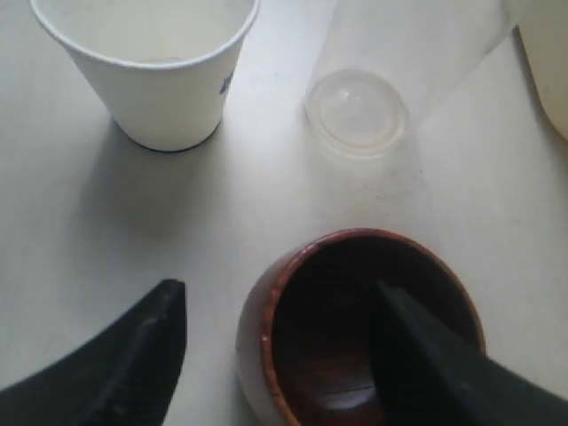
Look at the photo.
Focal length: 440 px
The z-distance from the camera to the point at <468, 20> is 15 centimeters.
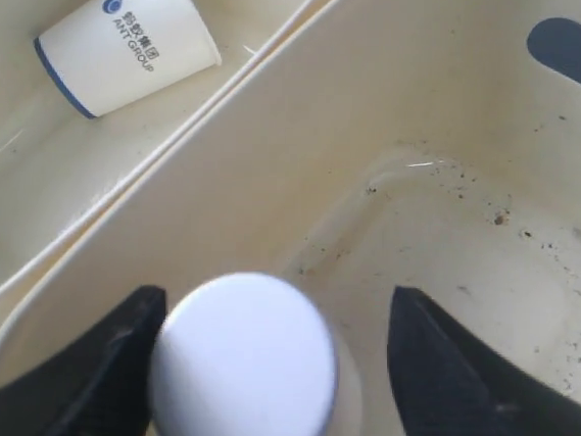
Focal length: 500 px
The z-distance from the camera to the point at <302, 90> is 18 centimeters.
